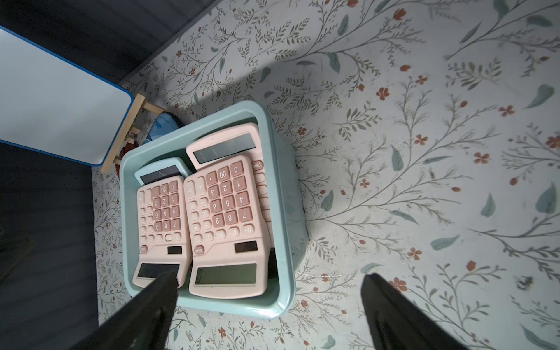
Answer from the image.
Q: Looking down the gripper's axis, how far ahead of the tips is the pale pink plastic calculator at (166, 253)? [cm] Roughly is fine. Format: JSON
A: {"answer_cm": 15}
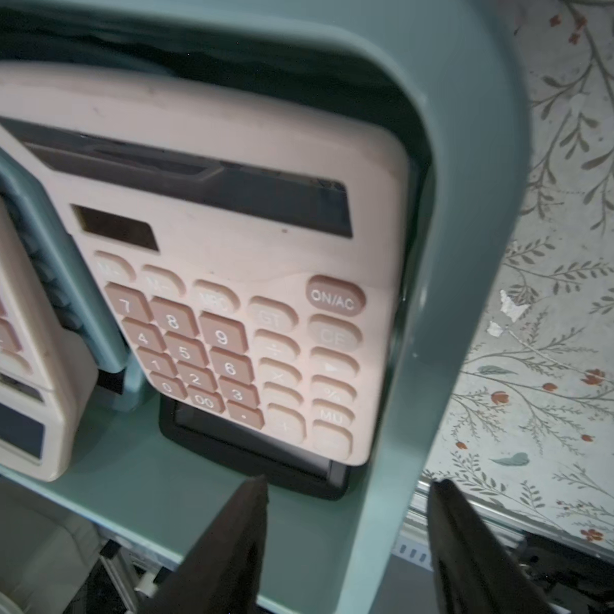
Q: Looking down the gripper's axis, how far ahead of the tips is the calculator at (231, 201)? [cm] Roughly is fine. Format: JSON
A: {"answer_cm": 3}
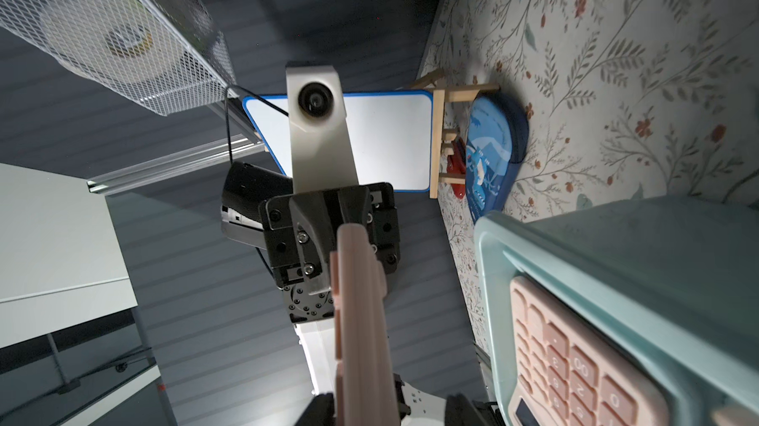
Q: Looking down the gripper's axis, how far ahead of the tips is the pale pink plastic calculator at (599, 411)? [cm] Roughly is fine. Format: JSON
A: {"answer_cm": 4}
